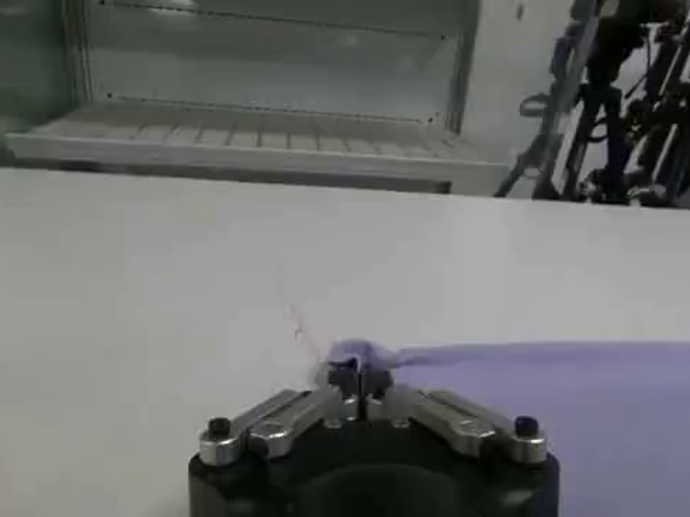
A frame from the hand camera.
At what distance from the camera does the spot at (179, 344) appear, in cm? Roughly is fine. Looking through the camera, the spot at (179, 344) is about 23 cm away.
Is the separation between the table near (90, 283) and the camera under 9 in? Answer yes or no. No.
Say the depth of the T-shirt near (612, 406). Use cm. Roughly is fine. The z-distance from the camera to the T-shirt near (612, 406) is 23 cm.
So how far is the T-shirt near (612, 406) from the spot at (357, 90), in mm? As the crow flies, the T-shirt near (612, 406) to the spot at (357, 90) is 1055 mm.
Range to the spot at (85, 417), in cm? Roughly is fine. Relative to the camera, the spot at (85, 417) sits at a depth of 18 cm.
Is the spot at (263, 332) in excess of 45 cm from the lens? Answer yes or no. No.
